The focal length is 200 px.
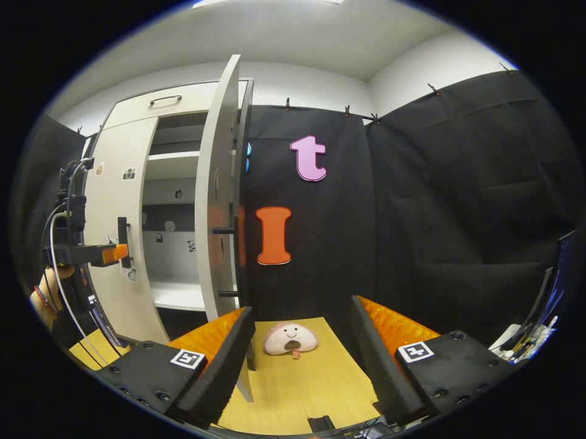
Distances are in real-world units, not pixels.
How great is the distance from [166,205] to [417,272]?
1147mm

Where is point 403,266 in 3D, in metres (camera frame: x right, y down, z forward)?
(0.551, 0.262, 0.833)

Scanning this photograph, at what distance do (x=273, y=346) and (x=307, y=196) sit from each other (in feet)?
2.582

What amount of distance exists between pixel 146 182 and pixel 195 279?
19.67 inches

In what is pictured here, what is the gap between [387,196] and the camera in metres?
0.960

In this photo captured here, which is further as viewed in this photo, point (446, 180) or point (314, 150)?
point (314, 150)

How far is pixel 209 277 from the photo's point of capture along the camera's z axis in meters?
0.205

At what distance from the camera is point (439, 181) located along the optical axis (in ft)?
2.156

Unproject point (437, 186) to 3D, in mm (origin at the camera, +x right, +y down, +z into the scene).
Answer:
(629, -170, 668)

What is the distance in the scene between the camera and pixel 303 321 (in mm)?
915

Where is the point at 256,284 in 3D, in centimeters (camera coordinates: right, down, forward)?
(-17.2, 34.5, 85.8)

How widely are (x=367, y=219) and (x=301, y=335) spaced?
28.66 inches

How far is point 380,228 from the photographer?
0.989 meters

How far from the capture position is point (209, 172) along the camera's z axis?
0.209m

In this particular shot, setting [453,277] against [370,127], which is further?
[370,127]

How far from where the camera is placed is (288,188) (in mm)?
914

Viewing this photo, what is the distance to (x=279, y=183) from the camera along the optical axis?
0.902 meters

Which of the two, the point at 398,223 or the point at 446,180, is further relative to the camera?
the point at 398,223

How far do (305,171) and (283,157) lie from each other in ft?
0.442

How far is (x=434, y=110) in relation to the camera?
1.944 ft

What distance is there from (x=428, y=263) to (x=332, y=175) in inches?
26.54
